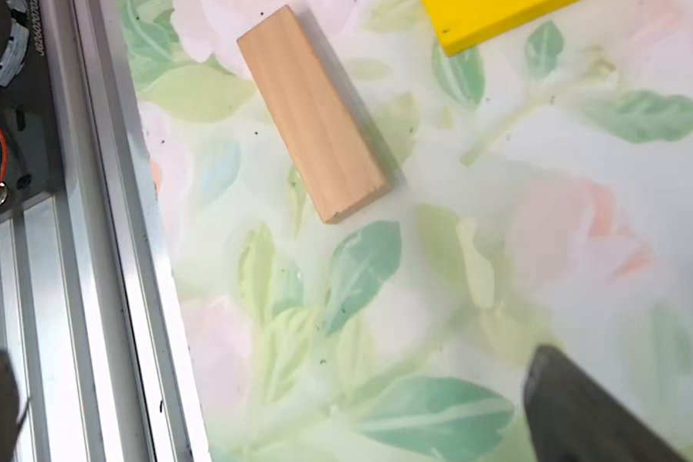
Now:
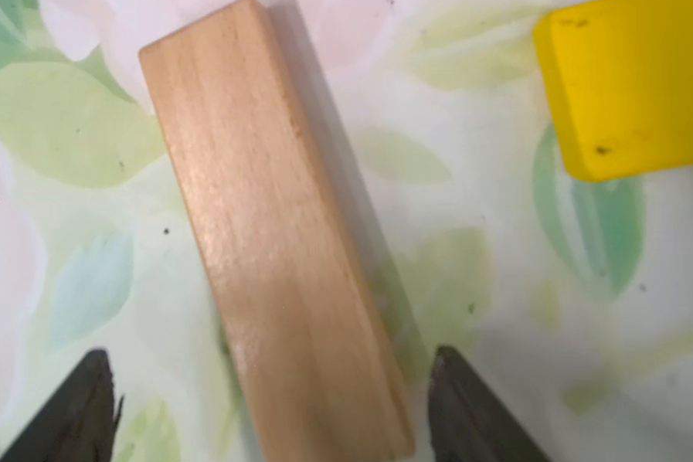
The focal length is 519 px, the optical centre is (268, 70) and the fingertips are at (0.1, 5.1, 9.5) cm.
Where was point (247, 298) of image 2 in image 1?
[300, 135]
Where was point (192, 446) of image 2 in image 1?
[280, 238]
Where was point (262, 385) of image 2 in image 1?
[312, 172]
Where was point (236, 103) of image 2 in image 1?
[286, 53]
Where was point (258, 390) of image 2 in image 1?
[311, 176]
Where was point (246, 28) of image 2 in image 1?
[288, 19]
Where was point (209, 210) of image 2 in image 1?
[279, 106]
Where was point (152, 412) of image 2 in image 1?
[257, 227]
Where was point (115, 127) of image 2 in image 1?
[225, 89]
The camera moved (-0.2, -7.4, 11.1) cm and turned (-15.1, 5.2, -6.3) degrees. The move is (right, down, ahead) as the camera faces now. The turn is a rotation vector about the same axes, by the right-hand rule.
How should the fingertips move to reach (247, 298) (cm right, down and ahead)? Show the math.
Same point in image 1: (300, 135)
Lens distortion: small
With the camera's turn undone = (300, 135) rotated by (15.1, -5.2, 6.3) degrees = (253, -2)
Shift in y = -2 - 298 = -300 px
Pixels from centre = -2 - 70 = -72 px
Depth = (focal length * move down - pixels from centre * move ahead) / shift = (519 * (-7.4) - (-72) * 11.1) / (-300) = (-3840.6 - (-799.2)) / (-300) = -3041.4 / (-300) = 10.1 cm
Right of the camera ~ -0.4 cm
Down from the camera ~ 4.1 cm
From the fingertips = (right, down, depth) - fingertips = (-0.4, 4.1, 10.1) - (0.1, 5.1, 9.5) = (-0.5, -1.0, 0.6) cm
Between the fingers? maybe
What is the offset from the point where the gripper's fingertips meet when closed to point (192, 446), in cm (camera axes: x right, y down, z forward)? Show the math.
Same point in image 1: (280, 238)
Lens distortion: small
With the camera's turn undone = (280, 238) rotated by (15.1, -5.2, 6.3) degrees = (223, 94)
Shift in y = 94 - 446 = -352 px
Pixels from centre = 94 - 70 = 24 px
Depth = (focal length * move down - pixels from centre * move ahead) / shift = (519 * (-7.4) - 24 * 11.1) / (-352) = (-3840.6 - 266.4) / (-352) = -4107 / (-352) = 11.7 cm
Right of the camera ~ -1.7 cm
Down from the camera ~ 7.9 cm
From the fingertips = (right, down, depth) - fingertips = (-1.7, 7.9, 11.7) - (0.1, 5.1, 9.5) = (-1.8, 2.8, 2.2) cm
Between the fingers? no
